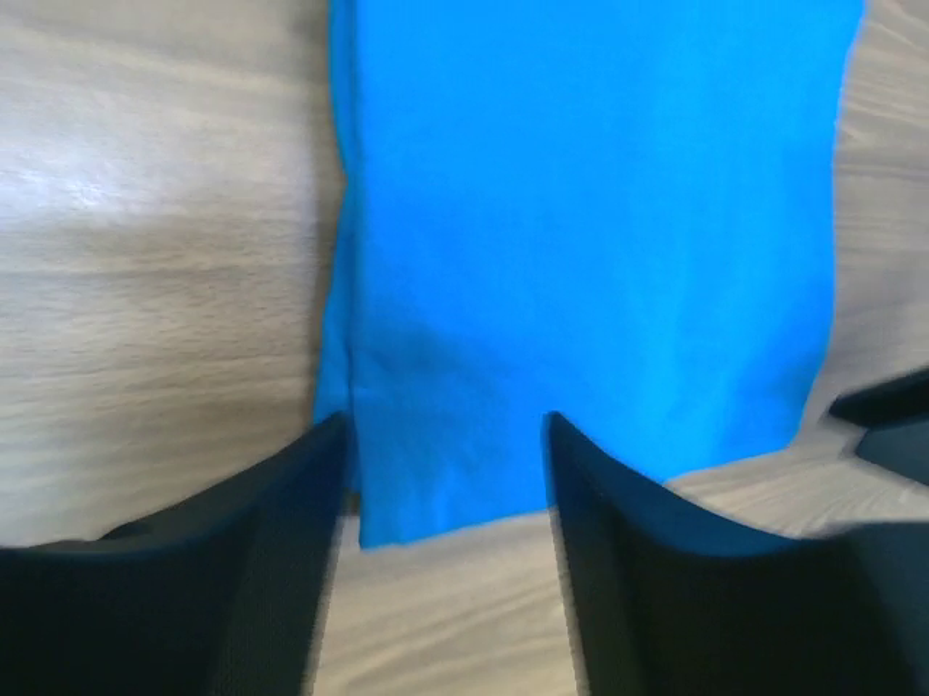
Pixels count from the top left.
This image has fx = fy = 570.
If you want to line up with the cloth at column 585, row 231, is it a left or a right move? Right, as far as I can tell.
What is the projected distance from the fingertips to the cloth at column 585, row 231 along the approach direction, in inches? About 3.1 in, forward only.
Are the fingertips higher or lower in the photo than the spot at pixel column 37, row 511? The fingertips are higher in the photo.
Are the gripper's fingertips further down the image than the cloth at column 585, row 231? Yes.
